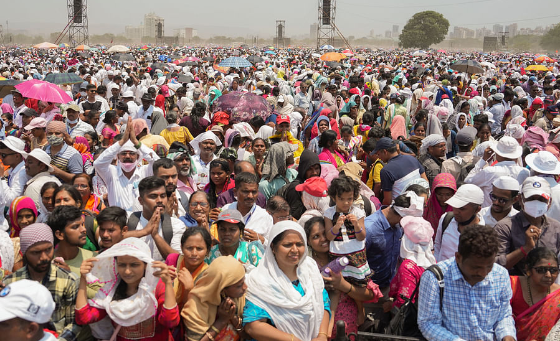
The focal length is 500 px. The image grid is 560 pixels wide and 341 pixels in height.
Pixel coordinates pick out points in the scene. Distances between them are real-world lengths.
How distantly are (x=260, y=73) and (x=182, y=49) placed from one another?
5207cm

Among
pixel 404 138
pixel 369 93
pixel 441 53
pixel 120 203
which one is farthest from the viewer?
pixel 441 53

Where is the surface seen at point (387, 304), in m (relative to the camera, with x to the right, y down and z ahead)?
(0.76, 0.95, 3.60)

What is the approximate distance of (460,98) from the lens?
12408 mm

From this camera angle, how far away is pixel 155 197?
3.78m

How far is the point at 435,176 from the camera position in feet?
19.6

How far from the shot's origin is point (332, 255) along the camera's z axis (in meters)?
3.73

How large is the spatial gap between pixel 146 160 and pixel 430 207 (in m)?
2.99

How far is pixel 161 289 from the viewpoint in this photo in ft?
9.42

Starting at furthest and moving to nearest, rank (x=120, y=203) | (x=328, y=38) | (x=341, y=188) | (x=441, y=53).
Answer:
(x=328, y=38) → (x=441, y=53) → (x=120, y=203) → (x=341, y=188)

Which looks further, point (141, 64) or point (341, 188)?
point (141, 64)

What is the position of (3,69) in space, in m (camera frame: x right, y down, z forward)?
(-9.79, -3.59, 17.17)

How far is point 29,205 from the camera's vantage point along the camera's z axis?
381cm

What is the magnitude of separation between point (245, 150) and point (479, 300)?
385cm

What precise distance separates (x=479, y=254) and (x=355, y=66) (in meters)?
21.7

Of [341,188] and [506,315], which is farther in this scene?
[341,188]

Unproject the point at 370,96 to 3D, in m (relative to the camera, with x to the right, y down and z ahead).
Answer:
(2.16, -1.76, 12.12)

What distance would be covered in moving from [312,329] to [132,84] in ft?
40.2

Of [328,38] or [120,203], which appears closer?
[120,203]

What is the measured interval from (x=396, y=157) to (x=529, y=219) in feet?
5.62

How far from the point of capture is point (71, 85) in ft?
43.6

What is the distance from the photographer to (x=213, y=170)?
196 inches

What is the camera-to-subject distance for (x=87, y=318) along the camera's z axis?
2.75 m
